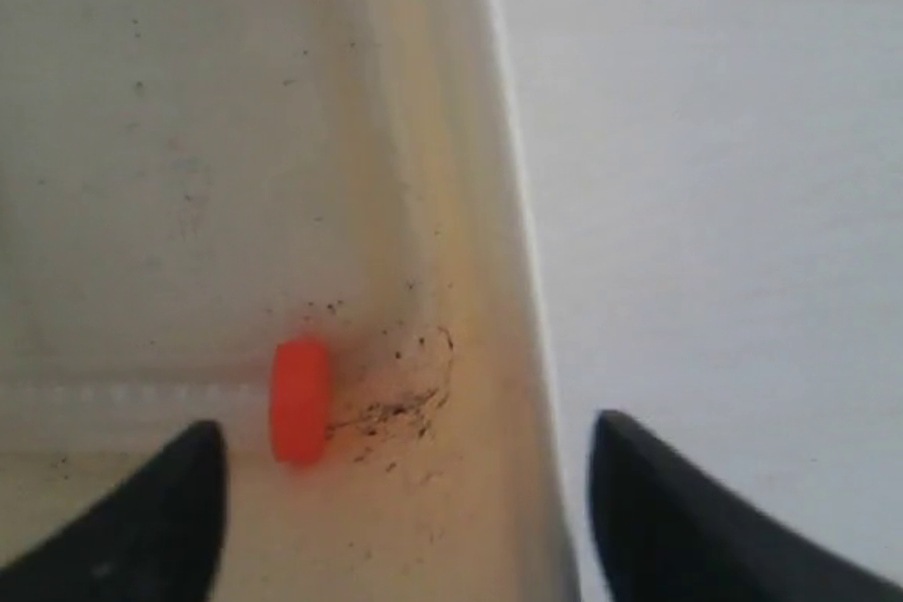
side-to-side offset of the orange-red cap from fingertips
A rough figure will do. Say it as you would aloud. -> Three centimetres left.
How far is the orange-red cap beyond where the jaws currently end, along the gripper axis? A rough figure will do. Say it as you would aloud. -> Nine centimetres.
